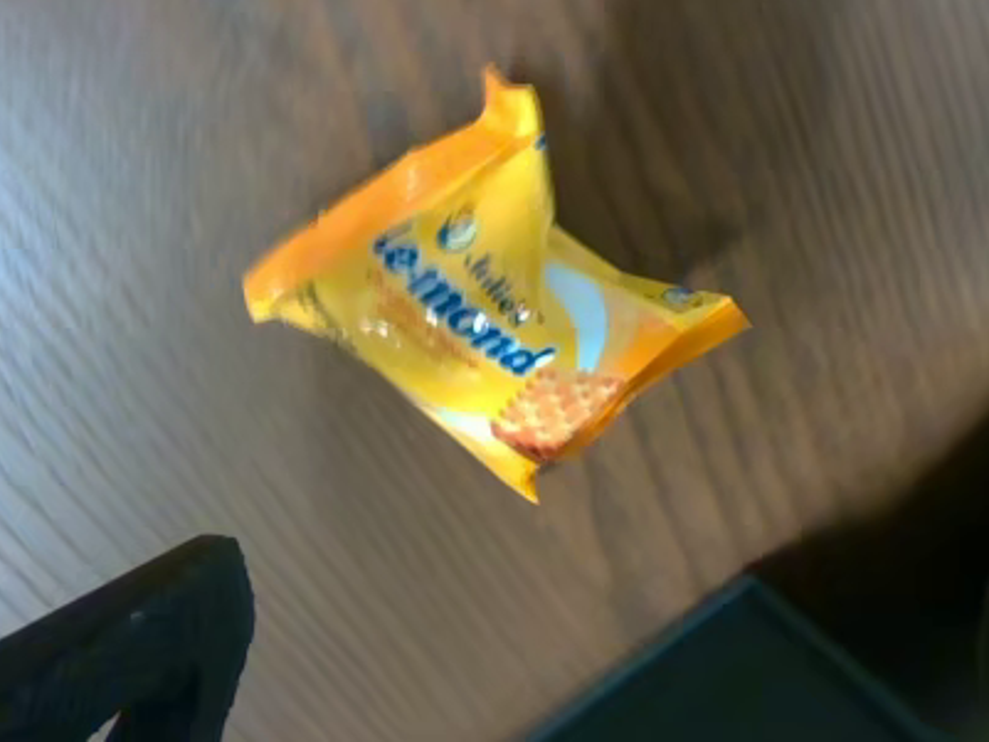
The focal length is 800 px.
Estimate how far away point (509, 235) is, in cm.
14.1
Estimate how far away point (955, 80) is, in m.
0.214
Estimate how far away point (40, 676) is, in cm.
6.3
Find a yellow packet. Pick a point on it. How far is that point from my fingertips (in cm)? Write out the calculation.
Where the fingertips would meet: pixel (602, 582), depth ≈ 9.5 cm
Yellow packet: pixel (437, 274), depth ≈ 14.0 cm
Forward = object depth − fingertip depth = 14.0 − 9.5 = 4.5 cm
Right of the fingertips ≈ -2.9 cm
Down from the fingertips ≈ -3.8 cm
Total distance = √(forward² + right² + down²) = √(4.5² + (-2.9)² + (-3.8)²) = 6.6 cm
